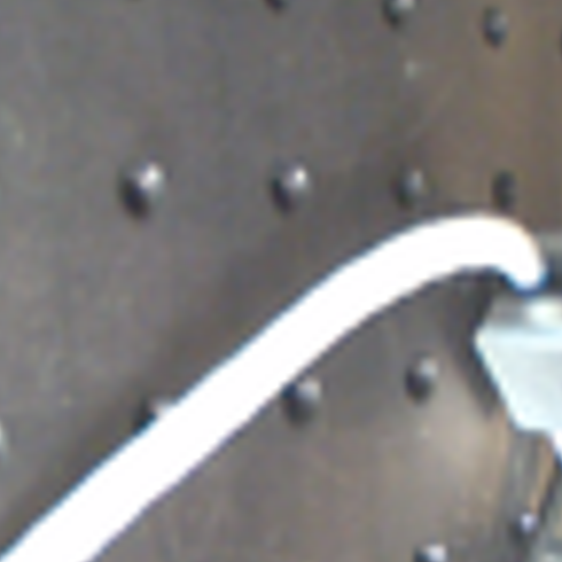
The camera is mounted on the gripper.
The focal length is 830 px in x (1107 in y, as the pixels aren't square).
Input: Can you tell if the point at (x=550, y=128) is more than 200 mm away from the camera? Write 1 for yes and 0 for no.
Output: 0
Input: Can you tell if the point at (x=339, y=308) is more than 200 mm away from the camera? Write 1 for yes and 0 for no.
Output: 0
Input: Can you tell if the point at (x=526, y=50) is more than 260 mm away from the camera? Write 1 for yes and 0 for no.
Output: 0
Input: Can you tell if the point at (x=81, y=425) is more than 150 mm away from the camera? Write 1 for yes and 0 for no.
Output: 0
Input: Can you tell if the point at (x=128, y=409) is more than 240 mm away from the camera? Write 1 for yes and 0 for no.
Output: 0
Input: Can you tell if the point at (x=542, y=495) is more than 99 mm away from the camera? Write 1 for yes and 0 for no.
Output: 1
